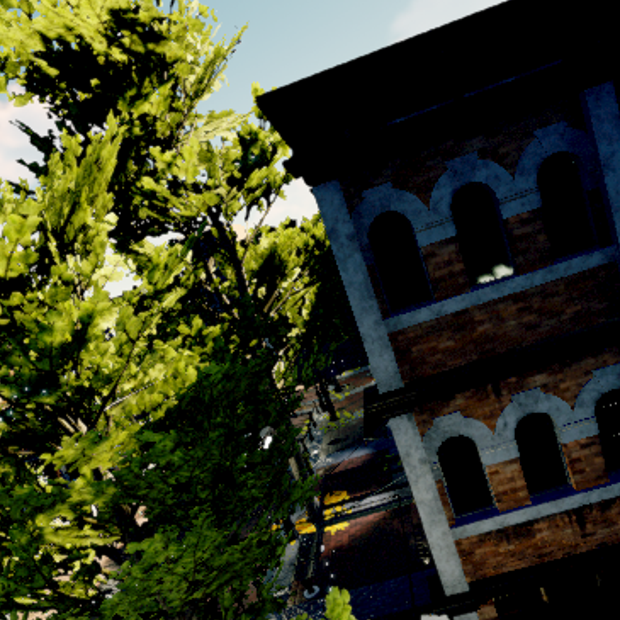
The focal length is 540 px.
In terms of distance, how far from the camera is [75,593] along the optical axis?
226 inches

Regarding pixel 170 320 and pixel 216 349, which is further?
pixel 170 320

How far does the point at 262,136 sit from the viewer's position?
15.8 metres

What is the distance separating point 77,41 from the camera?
46.5 feet

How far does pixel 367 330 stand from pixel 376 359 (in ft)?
1.17

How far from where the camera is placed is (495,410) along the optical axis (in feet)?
21.0

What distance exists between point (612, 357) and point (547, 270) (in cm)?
133

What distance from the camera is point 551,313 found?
20.4 ft

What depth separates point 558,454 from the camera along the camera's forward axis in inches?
258

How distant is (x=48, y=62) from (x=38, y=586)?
11524 millimetres

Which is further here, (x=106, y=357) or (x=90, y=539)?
(x=106, y=357)

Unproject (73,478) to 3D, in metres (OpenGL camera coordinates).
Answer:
(-13.90, -10.07, -32.12)

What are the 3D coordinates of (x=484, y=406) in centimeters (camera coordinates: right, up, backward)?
(213, -119, -640)

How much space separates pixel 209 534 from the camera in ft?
17.7

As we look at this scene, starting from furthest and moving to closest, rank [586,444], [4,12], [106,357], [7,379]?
1. [4,12]
2. [106,357]
3. [586,444]
4. [7,379]

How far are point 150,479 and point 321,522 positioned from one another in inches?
251

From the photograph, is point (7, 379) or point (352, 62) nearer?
point (7, 379)

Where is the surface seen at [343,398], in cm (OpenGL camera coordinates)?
(204, -526, -3129)

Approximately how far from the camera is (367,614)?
38.7 feet

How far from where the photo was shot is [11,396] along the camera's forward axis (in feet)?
17.9

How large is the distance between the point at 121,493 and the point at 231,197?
13607 millimetres

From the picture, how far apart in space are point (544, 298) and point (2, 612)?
6.53 meters

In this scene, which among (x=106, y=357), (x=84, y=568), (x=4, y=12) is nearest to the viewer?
(x=84, y=568)
